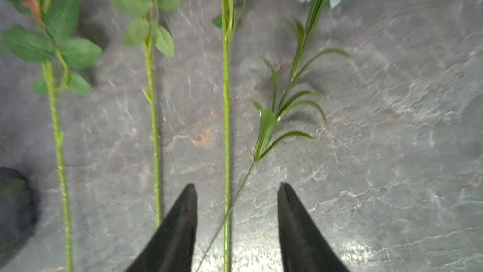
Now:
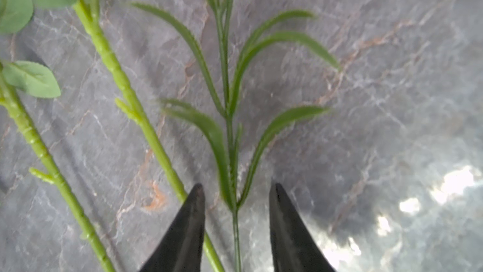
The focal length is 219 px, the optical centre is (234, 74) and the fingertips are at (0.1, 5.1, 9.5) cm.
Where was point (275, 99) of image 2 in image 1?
[291, 124]
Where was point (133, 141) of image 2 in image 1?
[206, 104]
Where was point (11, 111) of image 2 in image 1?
[146, 52]
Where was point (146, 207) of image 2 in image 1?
[195, 140]
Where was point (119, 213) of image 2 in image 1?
[175, 136]
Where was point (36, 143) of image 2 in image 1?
[150, 76]
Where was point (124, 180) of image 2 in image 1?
[189, 121]
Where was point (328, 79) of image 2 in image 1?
[318, 127]
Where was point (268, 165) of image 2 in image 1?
[274, 150]
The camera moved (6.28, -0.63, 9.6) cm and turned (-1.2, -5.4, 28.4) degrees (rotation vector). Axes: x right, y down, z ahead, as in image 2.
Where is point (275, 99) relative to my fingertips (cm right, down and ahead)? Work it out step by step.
Same point in image 1: (291, 124)
Lens distortion: small
Without the rotation = (291, 124) rotated by (1.2, 5.4, -28.4) degrees = (329, 82)
Disparity in x = 329 - 275 = 54 px
Pixels from centre = 329 - 234 = 95 px
Depth = (focal length × move right - pixels from centre × move ahead) / disparity = (219 × 6.28 - 95 × 9.6) / 54 = (1375.32 - 912) / 54 = 463.32 / 54 = 8.6 cm
Right of the camera = (x - centre x) × depth / focal length = (275 - 234) × 8.6 / 219 = 1.6 cm
Down from the camera = (y - centre y) × depth / focal length = (99 - 74) × 8.6 / 219 = 1.0 cm
Offset = (right, down, depth) - fingertips = (1.6, 1.0, 8.6) - (0.1, 5.1, 9.5) = (1.5, -4.1, -0.9) cm
Is that point where the fingertips would close? no
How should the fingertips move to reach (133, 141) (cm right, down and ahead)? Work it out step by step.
Same point in image 1: (206, 104)
Lens distortion: small
Without the rotation = (206, 104) rotated by (1.2, 5.4, -28.4) degrees = (242, 104)
Disparity in x = 242 - 133 = 109 px
Pixels from centre = 242 - 234 = 8 px
Depth = (focal length × move right - pixels from centre × move ahead) / disparity = (219 × 6.28 - 8 × 9.6) / 109 = (1375.32 - 76.8) / 109 = 1298.52 / 109 = 11.9 cm
Right of the camera ≈ -5.5 cm
Down from the camera ≈ 3.4 cm
Offset = (right, down, depth) - fingertips = (-5.5, 3.4, 11.9) - (0.1, 5.1, 9.5) = (-5.6, -1.7, 2.4) cm
Is that point where the fingertips would close? no
